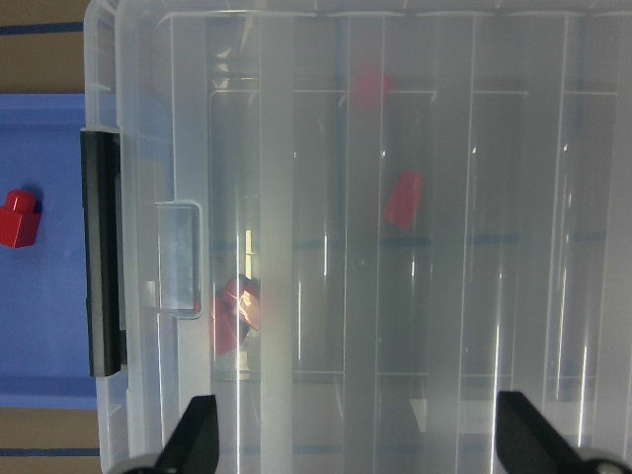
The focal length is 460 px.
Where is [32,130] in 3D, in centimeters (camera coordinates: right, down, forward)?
(-30.5, -11.1, 48.1)

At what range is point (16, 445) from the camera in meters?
0.515

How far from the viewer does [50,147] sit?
1.585 ft

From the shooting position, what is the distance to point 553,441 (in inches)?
4.53

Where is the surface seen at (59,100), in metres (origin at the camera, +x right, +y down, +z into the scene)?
(-0.268, -0.139, 0.467)

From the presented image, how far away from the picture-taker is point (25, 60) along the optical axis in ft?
1.538

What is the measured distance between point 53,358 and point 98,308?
0.258 meters

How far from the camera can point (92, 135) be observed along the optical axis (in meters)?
0.299

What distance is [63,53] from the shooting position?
0.468m

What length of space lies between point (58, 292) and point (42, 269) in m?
0.031

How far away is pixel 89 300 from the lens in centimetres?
31.7

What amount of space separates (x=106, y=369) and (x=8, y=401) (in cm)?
26.7

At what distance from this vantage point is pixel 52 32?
467 millimetres

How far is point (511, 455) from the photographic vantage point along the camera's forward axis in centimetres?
13.1

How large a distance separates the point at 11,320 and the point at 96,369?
0.266 metres

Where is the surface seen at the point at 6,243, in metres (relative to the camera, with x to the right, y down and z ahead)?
(-0.329, 0.007, 0.476)

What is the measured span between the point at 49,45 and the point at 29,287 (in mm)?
256

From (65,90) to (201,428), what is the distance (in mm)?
465
